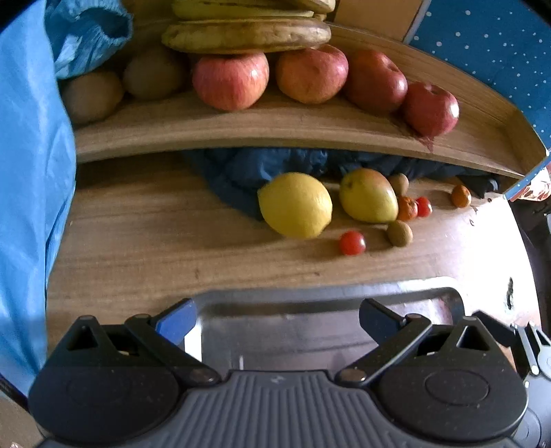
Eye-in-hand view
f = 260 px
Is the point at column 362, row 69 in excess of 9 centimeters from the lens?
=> yep
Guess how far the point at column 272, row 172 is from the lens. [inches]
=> approximately 9.0 inches
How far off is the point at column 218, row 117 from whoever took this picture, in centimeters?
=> approximately 19.9 centimeters
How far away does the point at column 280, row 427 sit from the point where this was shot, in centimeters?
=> approximately 4.1 centimeters
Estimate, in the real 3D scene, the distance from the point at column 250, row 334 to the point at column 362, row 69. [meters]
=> approximately 0.261 meters
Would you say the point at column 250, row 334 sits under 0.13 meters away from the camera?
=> nope
